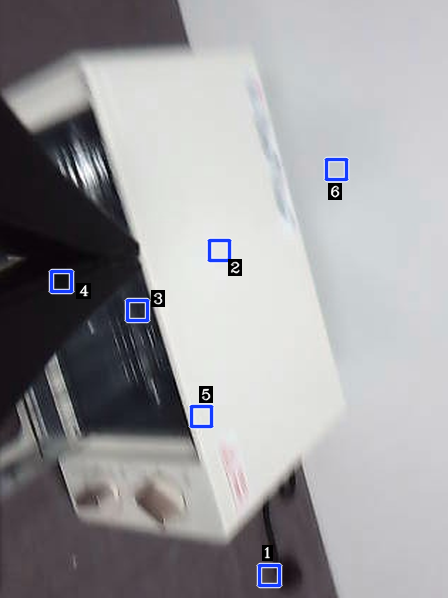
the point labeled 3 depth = 65.7 cm
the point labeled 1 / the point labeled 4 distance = 85.2 cm
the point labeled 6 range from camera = 76.7 cm
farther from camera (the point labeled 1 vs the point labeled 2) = The point labeled 1
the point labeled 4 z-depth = 9.7 cm
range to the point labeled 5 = 47.9 cm
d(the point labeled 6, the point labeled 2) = 31.2 cm
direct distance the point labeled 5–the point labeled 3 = 20.6 cm
